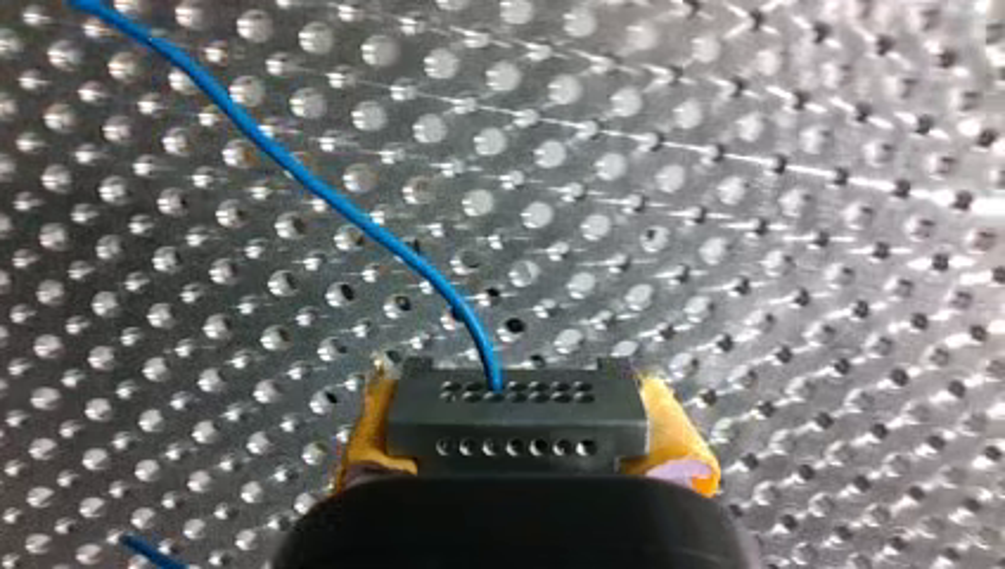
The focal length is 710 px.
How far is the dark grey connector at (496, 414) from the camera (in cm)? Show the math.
Physical size ≈ 4.1 cm
Edge pixels: (385, 414), (645, 414)
Size in the image = 645 - 385 = 260 px
Depth = focal length × physical size / size in the image = 710 × 4.1 / 260 = 11.2 cm
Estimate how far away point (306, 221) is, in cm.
23.9
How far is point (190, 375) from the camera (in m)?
0.254
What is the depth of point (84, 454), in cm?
26.4
